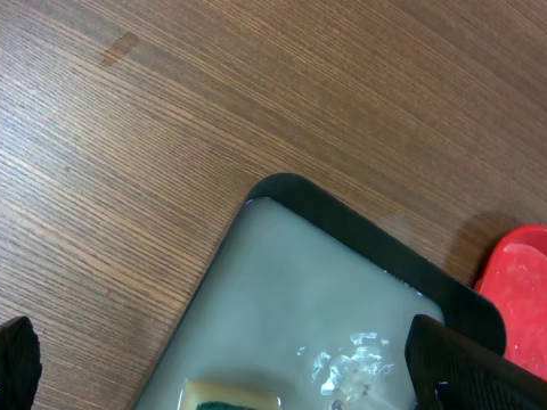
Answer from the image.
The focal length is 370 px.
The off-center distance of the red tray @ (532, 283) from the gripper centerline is 24.0 centimetres right.
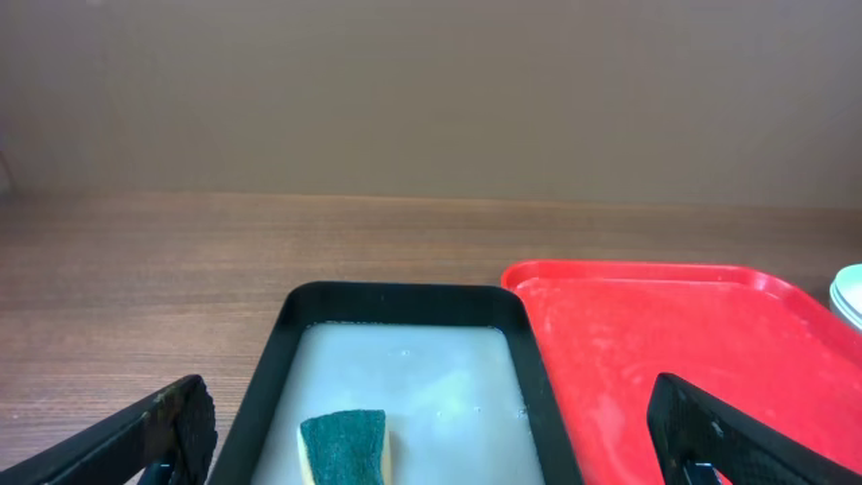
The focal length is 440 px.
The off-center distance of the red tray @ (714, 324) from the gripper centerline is 26.0 centimetres right.
